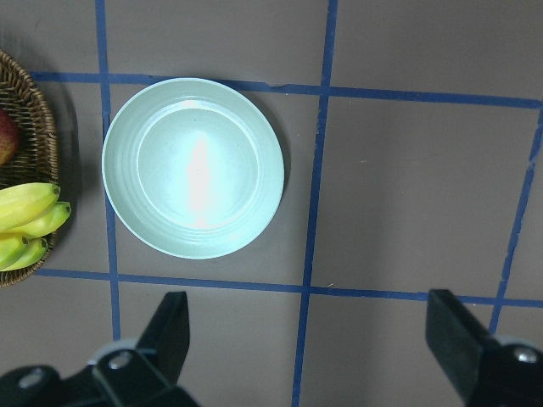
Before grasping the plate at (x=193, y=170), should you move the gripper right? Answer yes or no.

No

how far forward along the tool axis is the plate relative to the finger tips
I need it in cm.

29.8cm

